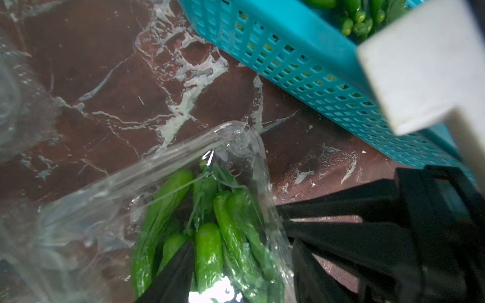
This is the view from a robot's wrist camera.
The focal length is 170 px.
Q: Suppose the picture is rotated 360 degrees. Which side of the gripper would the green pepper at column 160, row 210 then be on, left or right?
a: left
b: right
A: a
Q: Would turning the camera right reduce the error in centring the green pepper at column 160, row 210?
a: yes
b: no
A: b
